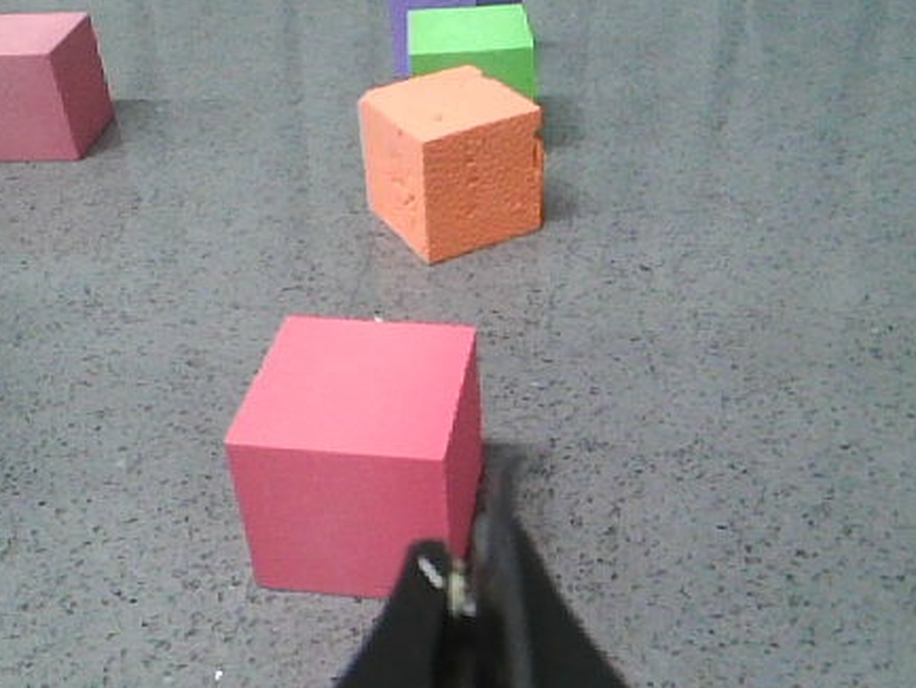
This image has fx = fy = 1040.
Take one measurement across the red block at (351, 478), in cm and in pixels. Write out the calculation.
True span: about 8.3 cm
Edges: (345, 594), (360, 319)
Span in pixels = sqrt((360 - 345)^2 + (594 - 319)^2) = 275 px
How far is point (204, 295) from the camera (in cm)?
45.0
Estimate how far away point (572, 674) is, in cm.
8.4
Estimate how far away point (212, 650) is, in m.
0.301
